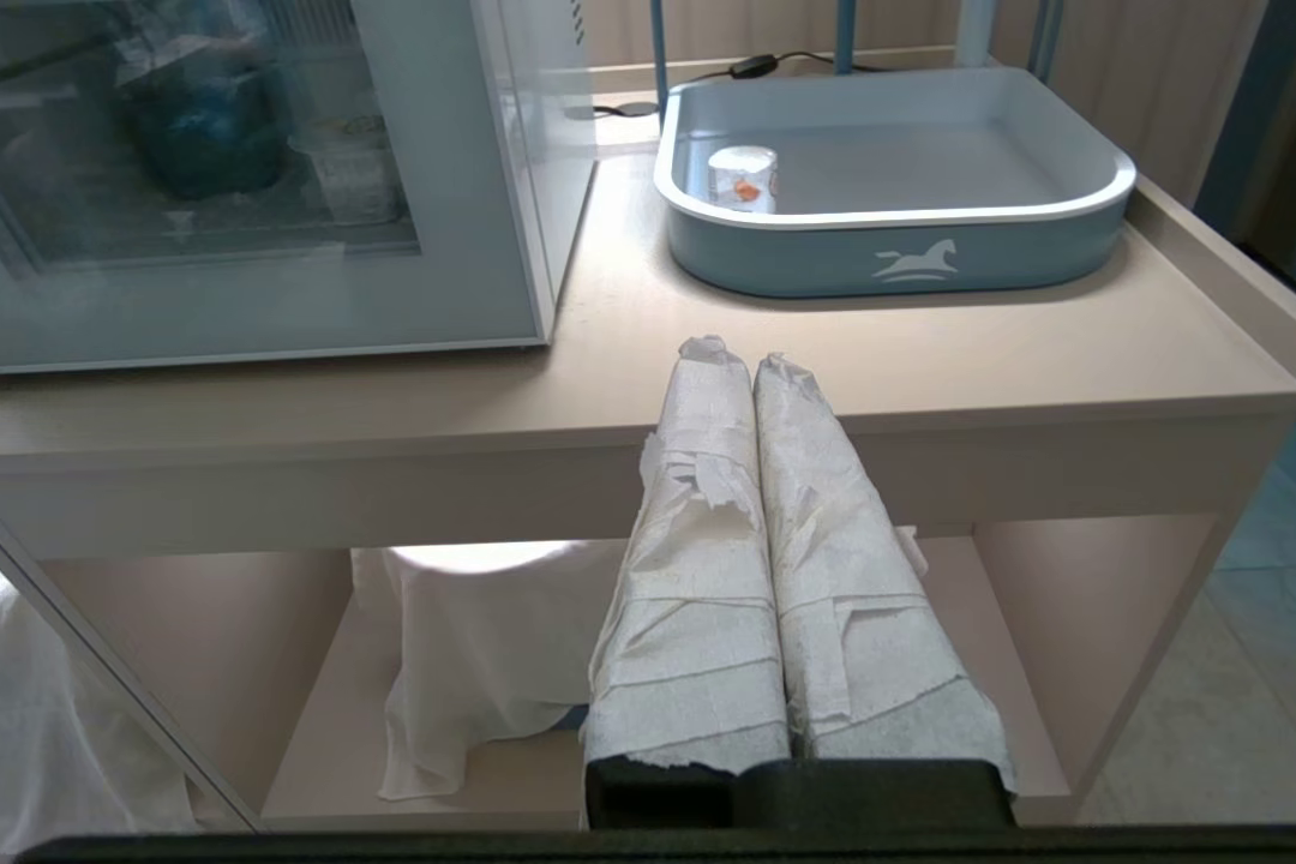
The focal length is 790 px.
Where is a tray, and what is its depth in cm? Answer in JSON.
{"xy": [953, 184], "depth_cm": 67.6}
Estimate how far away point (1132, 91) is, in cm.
98.6
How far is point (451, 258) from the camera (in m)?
0.458
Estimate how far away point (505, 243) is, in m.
0.450
